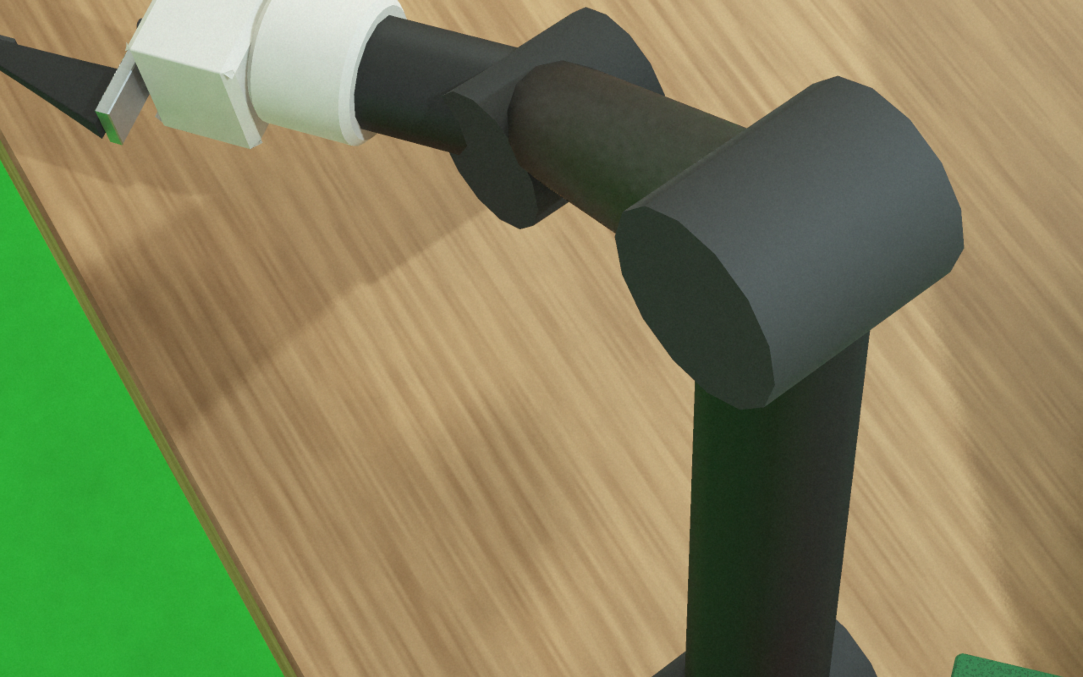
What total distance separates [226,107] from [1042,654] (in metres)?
0.360

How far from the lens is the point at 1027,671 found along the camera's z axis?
96.2cm

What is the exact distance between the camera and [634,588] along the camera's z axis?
3.376ft

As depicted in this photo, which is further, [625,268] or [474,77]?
[474,77]

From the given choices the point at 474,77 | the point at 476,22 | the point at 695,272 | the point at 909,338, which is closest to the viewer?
the point at 695,272

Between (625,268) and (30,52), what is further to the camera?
(30,52)

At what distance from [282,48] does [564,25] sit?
0.104 meters

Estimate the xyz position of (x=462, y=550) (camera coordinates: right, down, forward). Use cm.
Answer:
(-2.9, 7.8, 104.0)

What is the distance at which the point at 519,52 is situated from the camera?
101.5 cm

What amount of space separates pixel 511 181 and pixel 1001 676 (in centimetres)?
24.5

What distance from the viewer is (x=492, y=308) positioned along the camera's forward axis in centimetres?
110.5

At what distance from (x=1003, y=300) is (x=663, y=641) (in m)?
0.204

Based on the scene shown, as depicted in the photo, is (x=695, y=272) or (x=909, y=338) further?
(x=909, y=338)

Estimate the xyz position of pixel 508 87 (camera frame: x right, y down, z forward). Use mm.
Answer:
(-12, -89, 999)

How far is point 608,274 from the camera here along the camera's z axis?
1.114m

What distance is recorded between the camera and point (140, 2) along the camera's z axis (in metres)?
1.206

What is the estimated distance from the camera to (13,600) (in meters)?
1.983

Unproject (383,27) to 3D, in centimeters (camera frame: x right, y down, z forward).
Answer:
(-5.8, -11.4, 103.2)

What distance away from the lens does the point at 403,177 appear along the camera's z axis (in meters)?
1.146

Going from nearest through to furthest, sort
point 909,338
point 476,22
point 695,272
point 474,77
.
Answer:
point 695,272 < point 474,77 < point 909,338 < point 476,22

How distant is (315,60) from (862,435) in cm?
25.0

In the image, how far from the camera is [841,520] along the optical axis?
2.519 feet

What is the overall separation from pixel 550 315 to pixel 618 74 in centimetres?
13.0
